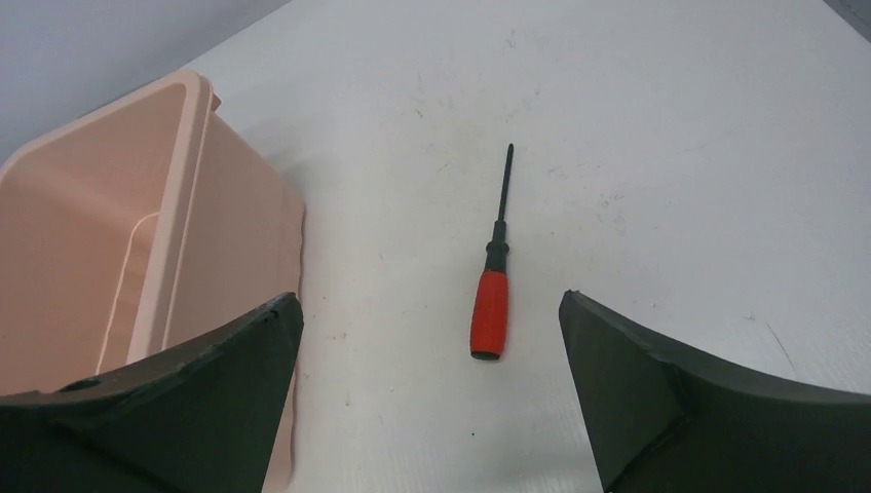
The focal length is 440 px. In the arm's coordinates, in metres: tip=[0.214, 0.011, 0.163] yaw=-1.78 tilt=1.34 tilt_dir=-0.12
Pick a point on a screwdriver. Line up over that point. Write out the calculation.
Screwdriver: pixel (490, 311)
Going straight down, the gripper lands at: (524, 374)
Gap right in the image ≈ -0.015 m
Gap up in the image ≈ 0.038 m
Image right, in the arm's axes = (cos(yaw), sin(yaw)) = (cos(-1.78), sin(-1.78)) = (-0.208, -0.978)
Image up, in the arm's axes = (-sin(yaw), cos(yaw)) = (0.978, -0.208)
Move = gap right * image right + gap up * image up = -0.015 * (-0.208, -0.978) + 0.038 * (0.978, -0.208) = (0.040, 0.007) m
New position = tip + move = (0.214, 0.011) + (0.040, 0.007) = (0.254, 0.018) m
Length of the move = sqrt(0.040^2 + 0.007^2) = 0.041 m
Lined up before moving (within 0.02 m)? 0.041 >= 0.02, so no
